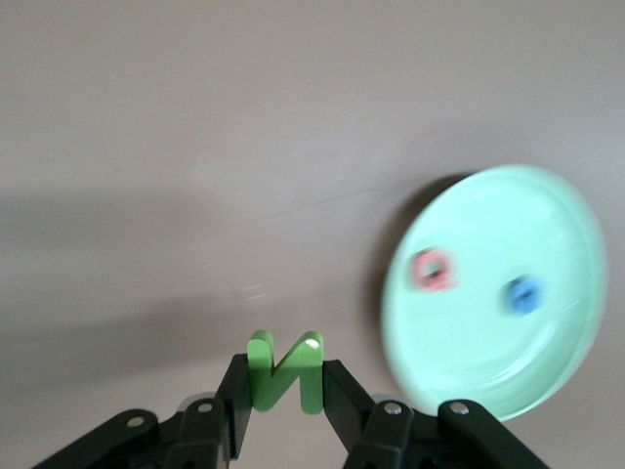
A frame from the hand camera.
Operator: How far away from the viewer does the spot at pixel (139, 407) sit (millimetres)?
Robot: 242 millimetres
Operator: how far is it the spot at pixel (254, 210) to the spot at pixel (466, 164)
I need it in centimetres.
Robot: 16.9 centimetres
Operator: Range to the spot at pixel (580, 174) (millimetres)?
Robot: 328 millimetres
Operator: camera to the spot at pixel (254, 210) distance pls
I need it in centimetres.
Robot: 25.2 centimetres
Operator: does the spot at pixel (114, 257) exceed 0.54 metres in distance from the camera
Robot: no
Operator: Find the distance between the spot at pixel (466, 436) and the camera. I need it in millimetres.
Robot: 97 millimetres
